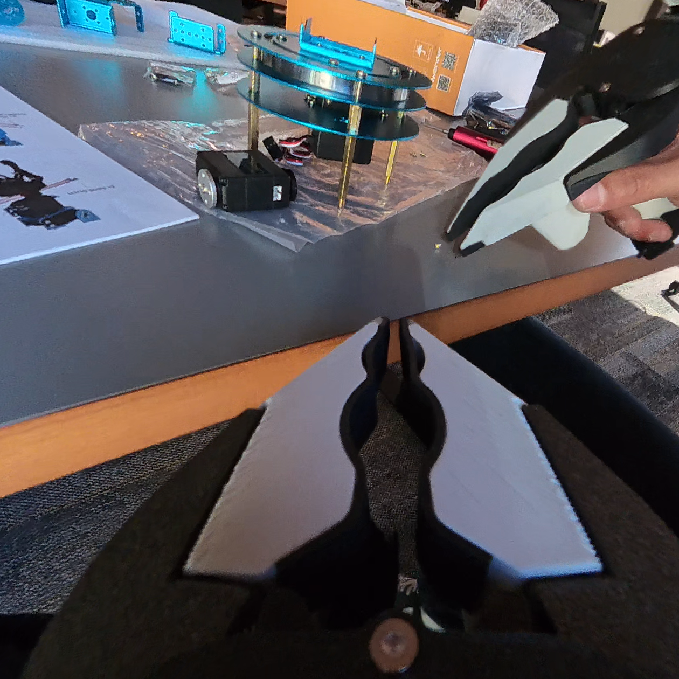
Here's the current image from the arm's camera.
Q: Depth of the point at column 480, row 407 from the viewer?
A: ~9.1 cm
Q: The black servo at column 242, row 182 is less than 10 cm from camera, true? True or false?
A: False
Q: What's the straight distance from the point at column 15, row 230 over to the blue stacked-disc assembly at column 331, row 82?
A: ~16.6 cm
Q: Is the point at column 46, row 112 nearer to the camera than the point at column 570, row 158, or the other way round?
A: The point at column 570, row 158
